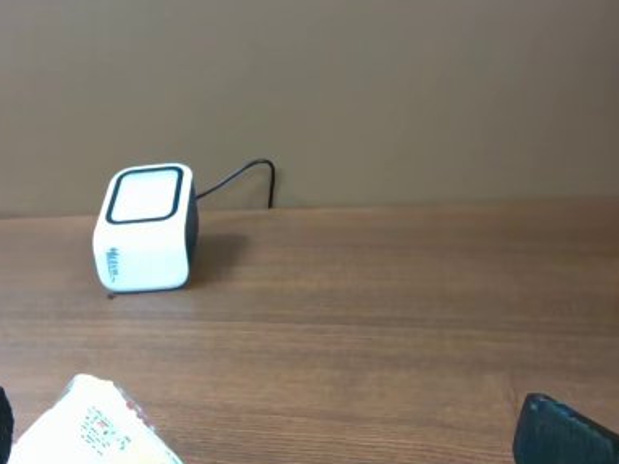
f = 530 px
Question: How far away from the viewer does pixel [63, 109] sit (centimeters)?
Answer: 61 centimeters, roughly.

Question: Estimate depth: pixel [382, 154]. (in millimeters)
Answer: Roughly 599 millimeters from the viewpoint.

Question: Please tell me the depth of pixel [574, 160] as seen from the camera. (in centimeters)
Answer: 58 centimeters, roughly.

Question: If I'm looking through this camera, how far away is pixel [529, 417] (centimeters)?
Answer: The depth is 10 centimeters.

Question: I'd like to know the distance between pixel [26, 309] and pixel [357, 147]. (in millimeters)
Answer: Around 384 millimeters, point to point.

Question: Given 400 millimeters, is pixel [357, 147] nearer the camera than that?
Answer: no

